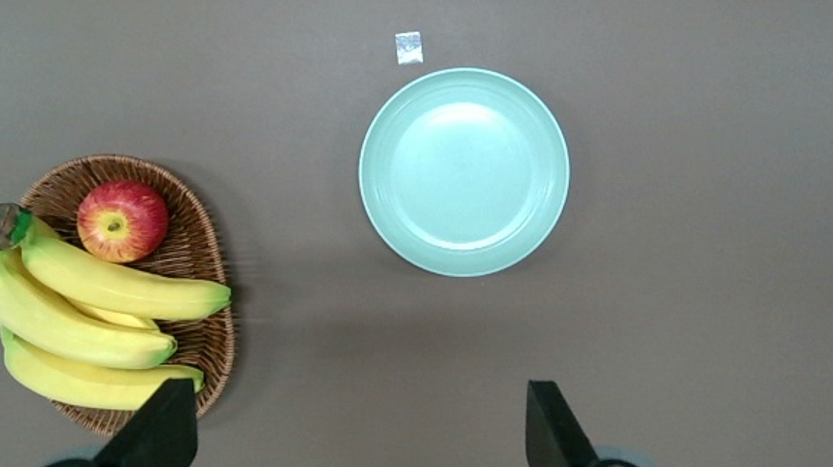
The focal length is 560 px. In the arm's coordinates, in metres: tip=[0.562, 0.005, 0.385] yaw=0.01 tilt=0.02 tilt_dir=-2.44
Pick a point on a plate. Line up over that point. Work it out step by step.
Plate: pixel (465, 170)
Where the gripper would land: (395, 205)
Gap right in the picture ≈ 0.069 m
Gap up in the picture ≈ 0.031 m
Picture right, in the arm's axes = (cos(yaw), sin(yaw)) = (cos(0.01), sin(0.01)) = (1.000, 0.010)
Picture up, in the arm's axes = (-sin(yaw), cos(yaw)) = (-0.010, 1.000)
Move = gap right × picture right + gap up × picture up = 0.069 × (1.000, 0.010) + 0.031 × (-0.010, 1.000) = (0.069, 0.032) m
New position = tip + move = (0.562, 0.005) + (0.069, 0.032) = (0.631, 0.037) m
Distance to move = √(0.069² + 0.032²) = 0.076 m
Lined up to begin with (within 0.02 m)? 0.076 ≥ 0.02, so no
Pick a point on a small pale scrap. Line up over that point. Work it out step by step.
Small pale scrap: pixel (409, 46)
Where the gripper would land: (395, 205)
Gap right in the picture ≈ 0.017 m
Gap up in the picture ≈ 0.152 m
Picture right, in the arm's axes = (cos(yaw), sin(yaw)) = (cos(0.01), sin(0.01)) = (1.000, 0.010)
Picture up, in the arm's axes = (-sin(yaw), cos(yaw)) = (-0.010, 1.000)
Move = gap right × picture right + gap up × picture up = 0.017 × (1.000, 0.010) + 0.152 × (-0.010, 1.000) = (0.015, 0.152) m
New position = tip + move = (0.562, 0.005) + (0.015, 0.152) = (0.577, 0.157) m
Distance to move = √(0.015² + 0.152²) = 0.153 m
Lined up to begin with (within 0.02 m)? 0.153 ≥ 0.02, so no
